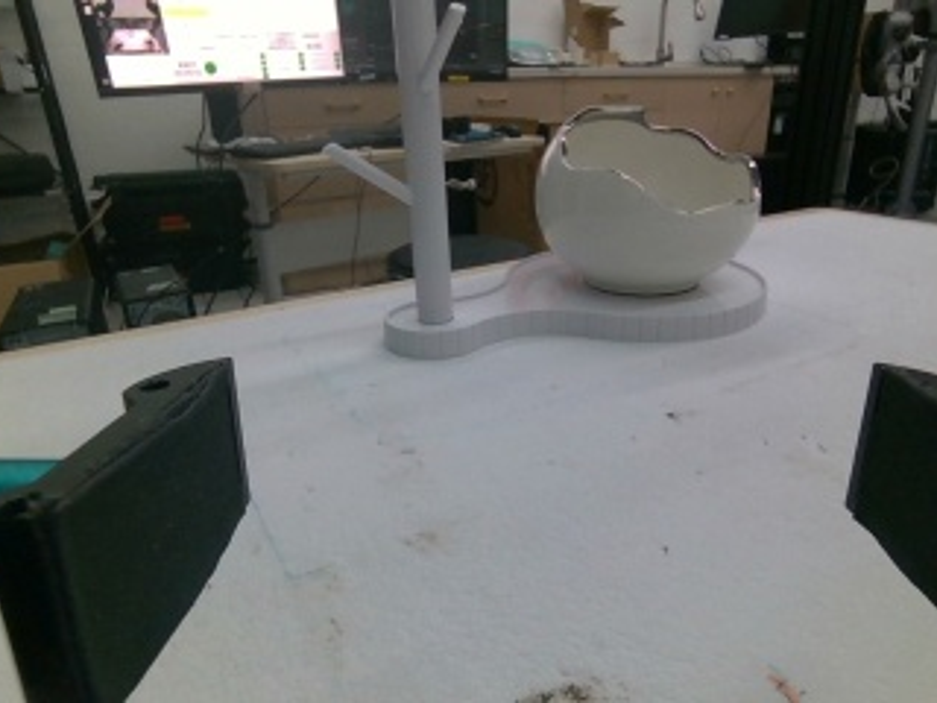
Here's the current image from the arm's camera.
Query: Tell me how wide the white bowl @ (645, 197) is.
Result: Somewhere near 12.2 centimetres.
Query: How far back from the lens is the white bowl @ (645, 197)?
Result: I'd estimate 33.9 centimetres.
